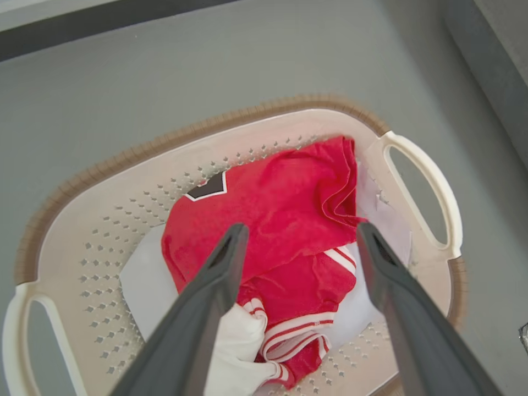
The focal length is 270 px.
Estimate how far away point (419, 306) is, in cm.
6.8
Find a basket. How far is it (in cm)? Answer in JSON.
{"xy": [95, 218], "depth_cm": 20.7}
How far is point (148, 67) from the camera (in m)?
0.363
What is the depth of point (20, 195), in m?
0.304
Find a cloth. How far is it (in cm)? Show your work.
Pixel: (286, 194)
Edges: (247, 164), (314, 370)
Size in pixels = sqrt((314 - 247)**2 + (370 - 164)**2) = 217 px
Physical size ~ 20.1 cm
Distance from the camera = focal length * physical size / size in pixels = 270 * 20.1 / 217 = 25.0 cm
